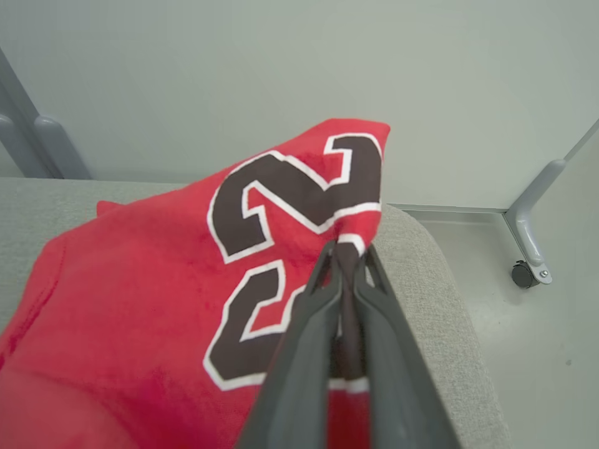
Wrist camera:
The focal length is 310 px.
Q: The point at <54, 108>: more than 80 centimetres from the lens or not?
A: Nope
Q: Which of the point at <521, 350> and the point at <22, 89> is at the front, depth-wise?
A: point at <22, 89>
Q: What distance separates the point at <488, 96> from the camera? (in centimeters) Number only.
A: 49.5
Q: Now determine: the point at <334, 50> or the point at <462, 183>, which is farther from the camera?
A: point at <462, 183>
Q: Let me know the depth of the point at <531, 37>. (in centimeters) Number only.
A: 41.9
